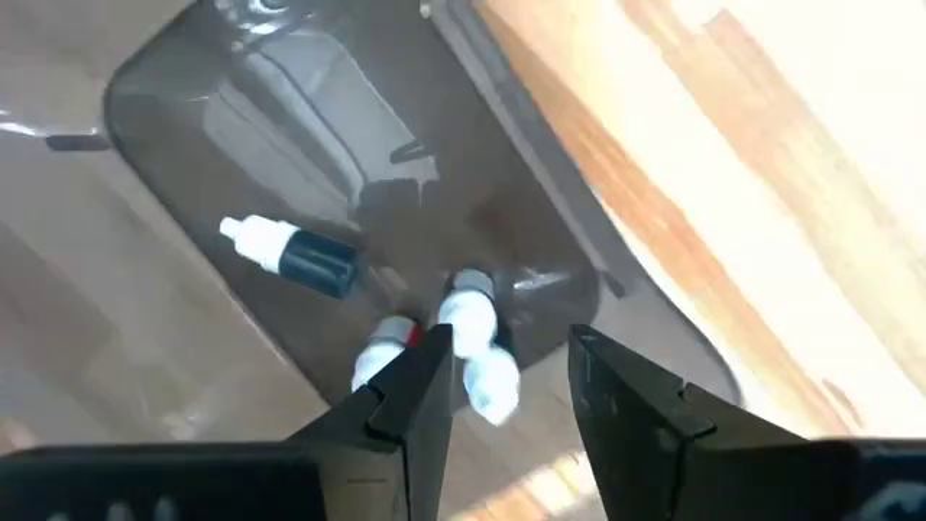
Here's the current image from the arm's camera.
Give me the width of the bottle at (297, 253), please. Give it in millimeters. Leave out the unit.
17
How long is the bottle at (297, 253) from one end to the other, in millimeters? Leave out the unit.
51
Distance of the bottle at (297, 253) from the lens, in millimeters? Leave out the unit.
157
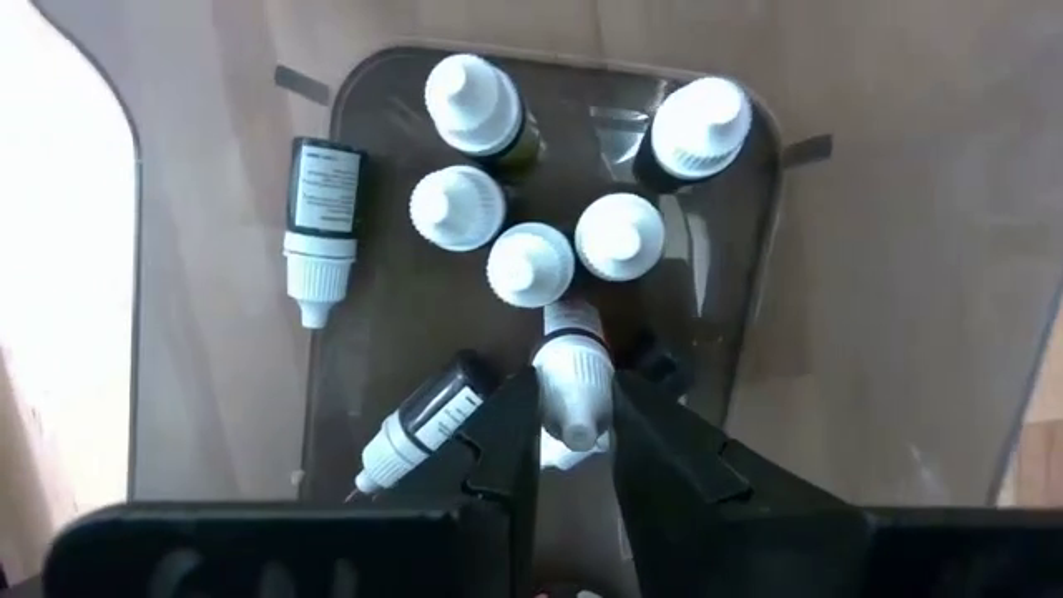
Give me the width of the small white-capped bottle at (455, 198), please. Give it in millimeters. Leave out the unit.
17
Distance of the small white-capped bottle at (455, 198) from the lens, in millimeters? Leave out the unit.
96
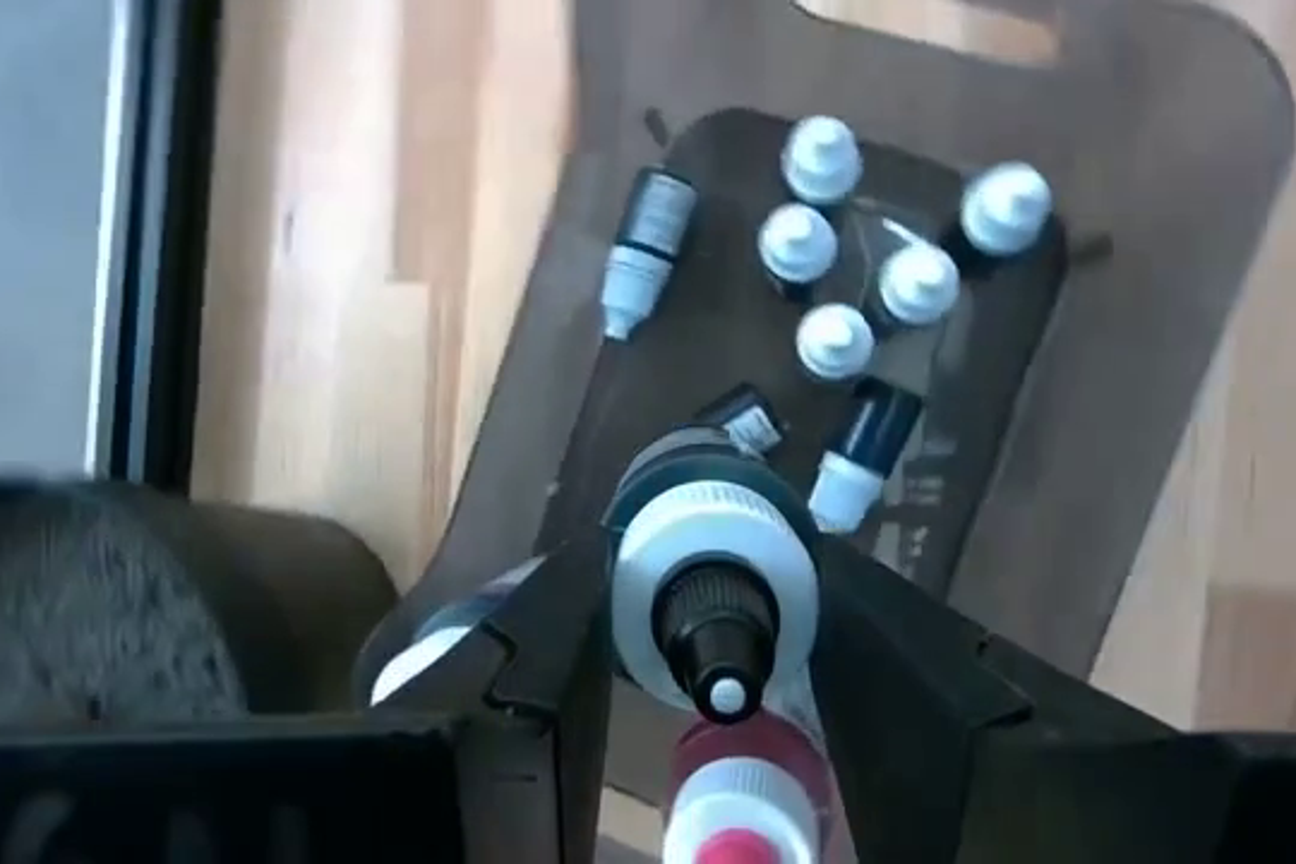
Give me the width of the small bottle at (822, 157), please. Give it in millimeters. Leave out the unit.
18
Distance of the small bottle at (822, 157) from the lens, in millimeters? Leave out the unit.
186
